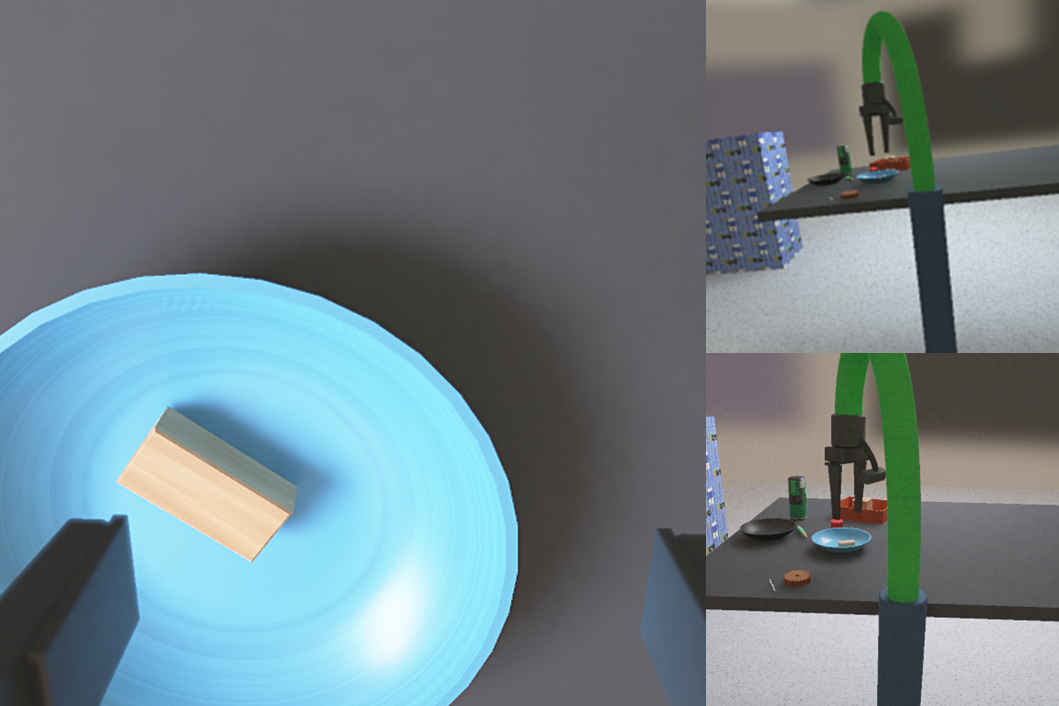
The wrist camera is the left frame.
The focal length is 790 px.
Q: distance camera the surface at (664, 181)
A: Looks like 18.9 centimetres.
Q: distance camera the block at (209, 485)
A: Looks like 20.4 centimetres.
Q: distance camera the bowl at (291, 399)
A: Looks like 20.9 centimetres.
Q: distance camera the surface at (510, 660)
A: Looks like 24.4 centimetres.
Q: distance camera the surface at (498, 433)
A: Looks like 21.5 centimetres.
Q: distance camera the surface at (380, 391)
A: Looks like 19.8 centimetres.
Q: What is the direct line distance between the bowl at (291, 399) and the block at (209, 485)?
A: Roughly 3.1 centimetres in a straight line.
